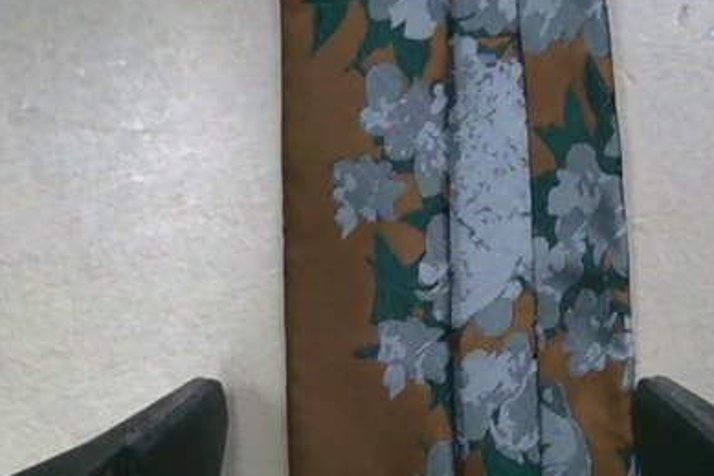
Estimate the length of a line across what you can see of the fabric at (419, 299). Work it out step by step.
Physical size ≈ 6.2 cm
Edge pixels: (286, 305), (626, 290)
Apparent size = √((626 − 286)² + (305 − 290)²) = 340 px
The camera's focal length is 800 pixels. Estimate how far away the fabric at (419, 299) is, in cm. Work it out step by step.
Depth = focal length × physical size ÷ apparent size = 800 × 6.2 ÷ 340 = 14.6 cm
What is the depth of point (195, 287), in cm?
15.4
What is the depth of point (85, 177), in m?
0.154
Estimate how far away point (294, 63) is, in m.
0.144
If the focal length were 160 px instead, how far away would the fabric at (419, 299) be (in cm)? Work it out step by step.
Depth = focal length × physical size ÷ apparent size = 160 × 6.2 ÷ 340 = 2.9 cm
